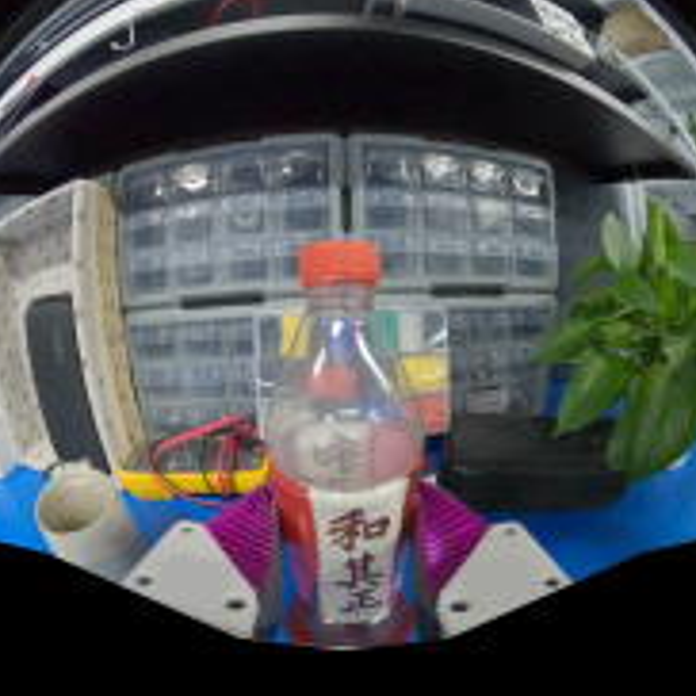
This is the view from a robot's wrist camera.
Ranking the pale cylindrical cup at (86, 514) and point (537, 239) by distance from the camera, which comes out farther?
point (537, 239)
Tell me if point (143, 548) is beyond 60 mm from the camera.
Yes
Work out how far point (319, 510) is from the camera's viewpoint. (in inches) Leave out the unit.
3.8
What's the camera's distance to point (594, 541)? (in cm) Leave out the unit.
19.7
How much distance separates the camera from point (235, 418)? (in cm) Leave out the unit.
34.6
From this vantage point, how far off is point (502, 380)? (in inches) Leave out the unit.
15.5
